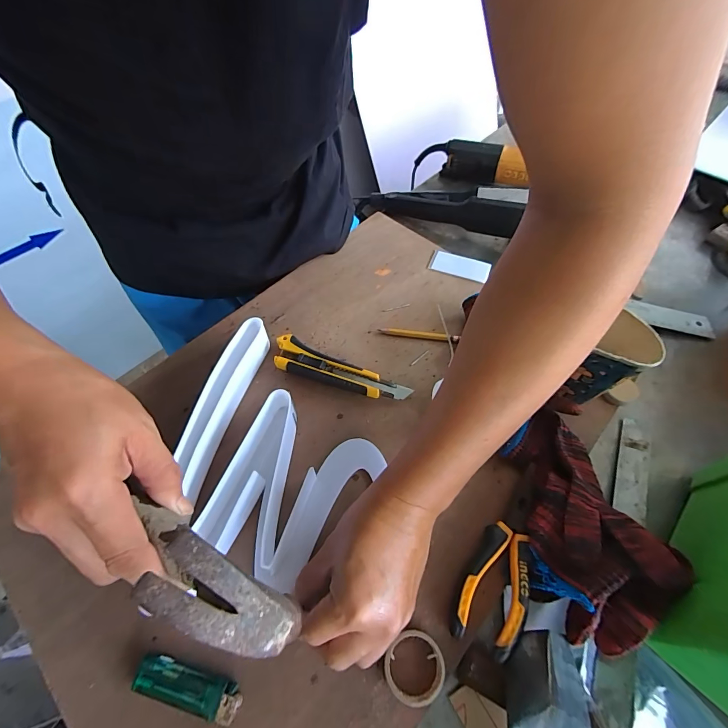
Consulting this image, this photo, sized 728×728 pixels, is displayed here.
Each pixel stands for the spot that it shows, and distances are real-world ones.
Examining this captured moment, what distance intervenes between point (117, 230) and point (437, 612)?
0.532 meters

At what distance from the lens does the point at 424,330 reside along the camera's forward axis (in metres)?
0.459

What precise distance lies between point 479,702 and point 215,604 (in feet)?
0.798

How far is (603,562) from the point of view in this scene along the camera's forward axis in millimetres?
281

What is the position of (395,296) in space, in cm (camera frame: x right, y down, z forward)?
(4.2, -9.0, 49.1)

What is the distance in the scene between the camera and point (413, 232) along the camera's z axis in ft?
1.835

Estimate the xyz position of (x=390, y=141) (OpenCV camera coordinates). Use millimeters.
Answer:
(112, -955, 1581)

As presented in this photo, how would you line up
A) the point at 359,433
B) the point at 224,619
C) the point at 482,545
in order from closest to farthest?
the point at 224,619 → the point at 482,545 → the point at 359,433

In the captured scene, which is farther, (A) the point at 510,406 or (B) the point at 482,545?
(B) the point at 482,545

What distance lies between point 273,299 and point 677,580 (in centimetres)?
47.6

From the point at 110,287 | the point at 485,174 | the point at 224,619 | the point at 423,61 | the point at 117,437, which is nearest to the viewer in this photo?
the point at 224,619

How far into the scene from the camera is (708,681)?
305 millimetres

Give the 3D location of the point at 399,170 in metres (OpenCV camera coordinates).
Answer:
(0.154, -0.848, 1.612)

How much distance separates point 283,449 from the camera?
38.8 centimetres

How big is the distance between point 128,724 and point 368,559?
21.6 cm

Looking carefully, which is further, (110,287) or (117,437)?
(110,287)

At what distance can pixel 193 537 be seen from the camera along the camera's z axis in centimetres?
17.4

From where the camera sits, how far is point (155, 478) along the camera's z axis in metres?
0.237

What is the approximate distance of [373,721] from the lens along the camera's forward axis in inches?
10.60

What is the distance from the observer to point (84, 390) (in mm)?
222

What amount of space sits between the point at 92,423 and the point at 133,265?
1.149 feet

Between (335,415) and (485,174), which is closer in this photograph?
(335,415)

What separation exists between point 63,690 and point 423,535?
11.62 inches
